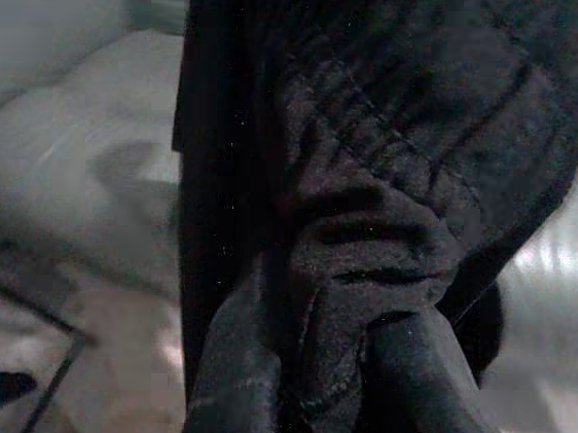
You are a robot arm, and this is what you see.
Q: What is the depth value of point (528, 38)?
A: around 6.3 cm
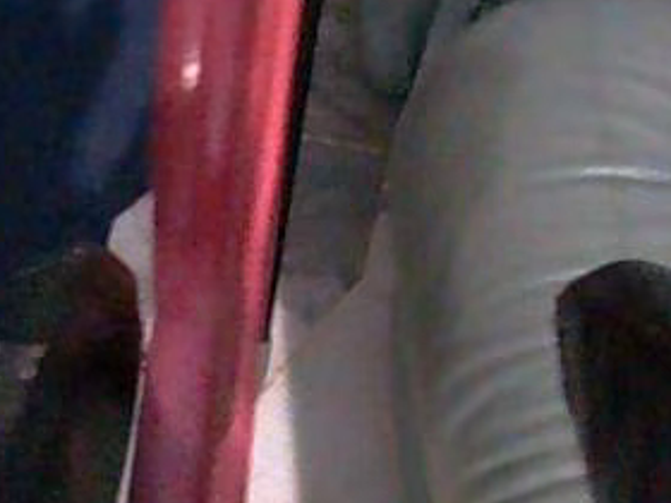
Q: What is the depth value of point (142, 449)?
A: around 7.9 cm
